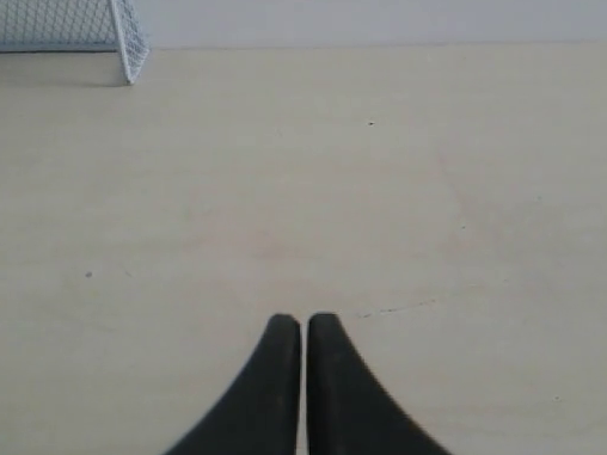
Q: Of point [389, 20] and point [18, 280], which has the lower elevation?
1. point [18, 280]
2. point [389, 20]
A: 1
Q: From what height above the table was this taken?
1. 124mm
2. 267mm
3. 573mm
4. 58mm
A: 2
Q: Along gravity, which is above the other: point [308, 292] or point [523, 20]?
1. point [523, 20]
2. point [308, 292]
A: 1
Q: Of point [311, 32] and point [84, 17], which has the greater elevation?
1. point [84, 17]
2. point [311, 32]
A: 1
